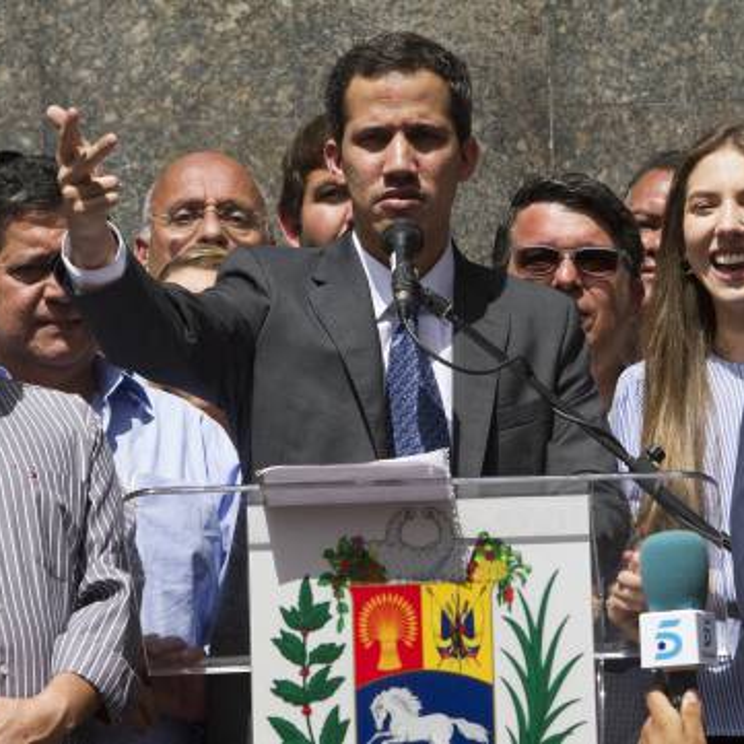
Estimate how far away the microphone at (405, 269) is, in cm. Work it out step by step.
Opposite edges: (400, 220), (414, 317)
Real size across the view ≈ 19.7 cm
Apparent size = √((414 - 400)² + (317 - 220)²) = 98 px
Focal length ≈ 5810 px
Depth = focal length · real size / apparent size = 5810 · 19.7 / 98 = 1167.9 cm
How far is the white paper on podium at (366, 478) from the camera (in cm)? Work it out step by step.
Opposite edges: (256, 492), (450, 474)
Real size across the view ≈ 35.9 cm
Apparent size = √((450 - 256)² + (492 - 474)²) = 195 px
Depth = focal length · real size / apparent size = 5810 · 35.9 / 195 = 1069.6 cm
